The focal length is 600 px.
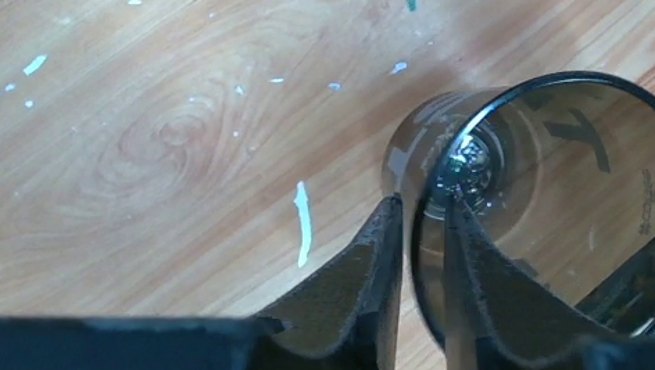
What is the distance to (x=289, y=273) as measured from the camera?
24.3 cm

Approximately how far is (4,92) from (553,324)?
0.662 ft

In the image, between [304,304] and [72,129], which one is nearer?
[304,304]

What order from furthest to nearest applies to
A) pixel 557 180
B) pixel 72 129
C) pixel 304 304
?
pixel 72 129 → pixel 557 180 → pixel 304 304

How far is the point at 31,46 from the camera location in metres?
0.214

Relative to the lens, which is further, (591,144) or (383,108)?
(383,108)

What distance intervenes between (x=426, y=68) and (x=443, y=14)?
0.073 feet

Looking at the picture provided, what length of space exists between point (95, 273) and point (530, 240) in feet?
0.514

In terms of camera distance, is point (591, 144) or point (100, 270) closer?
point (591, 144)

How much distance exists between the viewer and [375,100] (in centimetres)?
23.3

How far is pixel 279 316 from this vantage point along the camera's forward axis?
8.1 centimetres

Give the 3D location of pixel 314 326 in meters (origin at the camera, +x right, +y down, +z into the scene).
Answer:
(-0.001, 0.017, 0.077)

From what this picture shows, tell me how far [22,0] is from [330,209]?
12.7 centimetres

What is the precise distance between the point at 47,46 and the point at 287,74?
0.079 m

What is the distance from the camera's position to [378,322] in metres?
0.080

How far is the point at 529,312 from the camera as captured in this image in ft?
0.258

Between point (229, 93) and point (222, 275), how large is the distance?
0.069 metres

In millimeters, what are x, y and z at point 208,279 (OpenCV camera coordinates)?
(-43, 35, 240)

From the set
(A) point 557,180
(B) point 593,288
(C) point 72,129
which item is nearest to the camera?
(B) point 593,288

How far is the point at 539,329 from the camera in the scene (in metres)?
0.073

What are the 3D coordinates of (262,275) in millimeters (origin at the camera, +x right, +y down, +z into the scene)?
(-23, 34, 242)

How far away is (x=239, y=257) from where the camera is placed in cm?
23.9

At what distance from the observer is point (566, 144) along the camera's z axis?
0.194 meters
